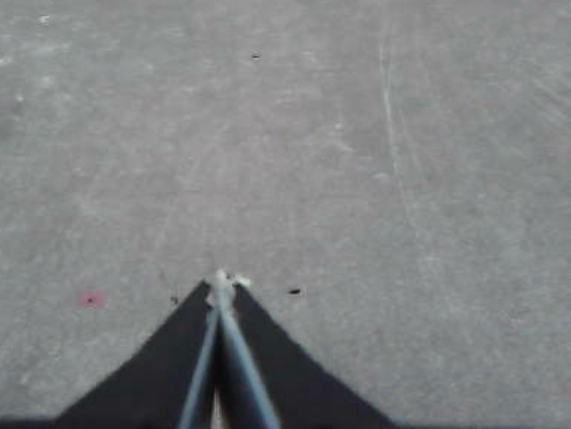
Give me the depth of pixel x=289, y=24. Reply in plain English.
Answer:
That's 0.537 meters.
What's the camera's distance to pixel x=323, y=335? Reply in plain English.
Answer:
About 0.280 meters from the camera.
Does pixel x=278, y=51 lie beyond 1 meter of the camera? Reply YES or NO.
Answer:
NO
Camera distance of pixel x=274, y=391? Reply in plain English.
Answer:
Maybe 0.088 meters.
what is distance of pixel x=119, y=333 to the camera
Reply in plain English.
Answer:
The camera is 0.277 meters from pixel x=119, y=333.
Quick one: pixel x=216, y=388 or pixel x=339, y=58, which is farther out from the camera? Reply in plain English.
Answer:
Pixel x=339, y=58.
